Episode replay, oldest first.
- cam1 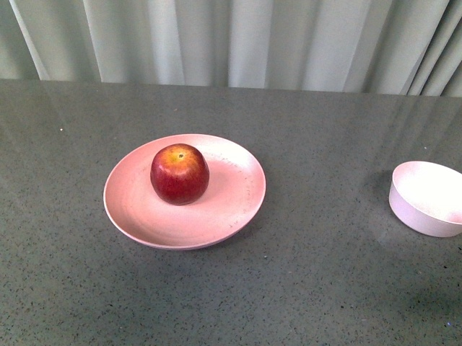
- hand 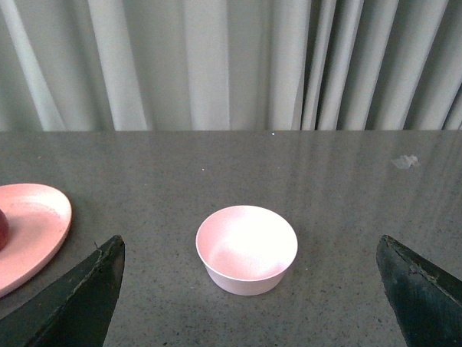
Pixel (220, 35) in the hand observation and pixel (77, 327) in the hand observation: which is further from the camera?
pixel (220, 35) in the hand observation

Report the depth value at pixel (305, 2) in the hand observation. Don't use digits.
five hundred forty-four millimetres

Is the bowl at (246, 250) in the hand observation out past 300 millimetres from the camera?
yes

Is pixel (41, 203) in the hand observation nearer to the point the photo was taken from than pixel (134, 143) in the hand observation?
yes

